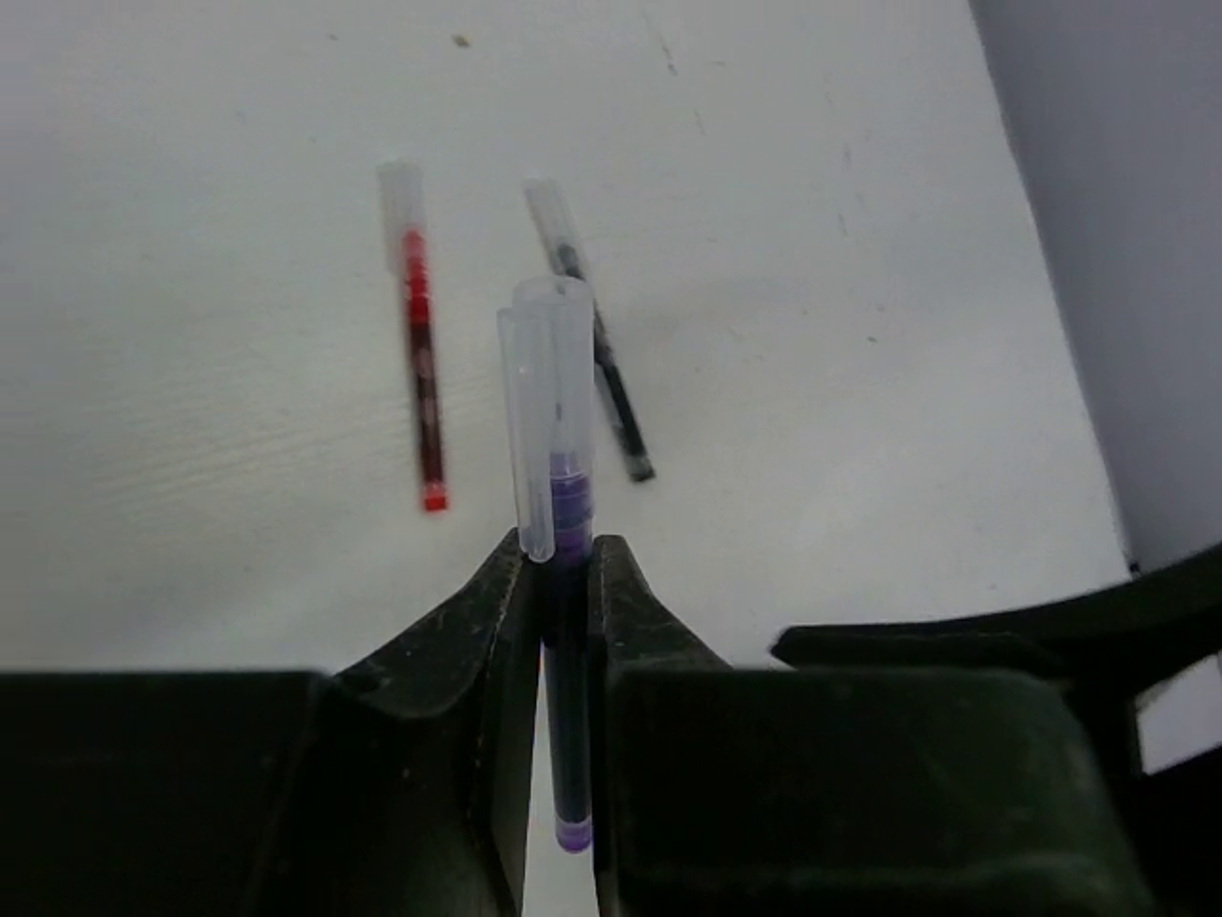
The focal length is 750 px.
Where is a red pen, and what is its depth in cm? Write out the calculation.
Pixel: (396, 176)
Endpoints: (398, 163), (441, 508)
Size in pixels = sqrt((441 - 398)**2 + (508 - 163)**2) = 348 px
Actual size ~ 14.3 cm
Depth = focal length * actual size / size in pixels = 750 * 14.3 / 348 = 30.8 cm
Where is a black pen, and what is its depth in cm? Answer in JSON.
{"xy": [545, 199], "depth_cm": 33.7}
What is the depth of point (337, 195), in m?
0.29
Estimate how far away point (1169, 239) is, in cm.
50.3
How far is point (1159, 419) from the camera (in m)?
0.54
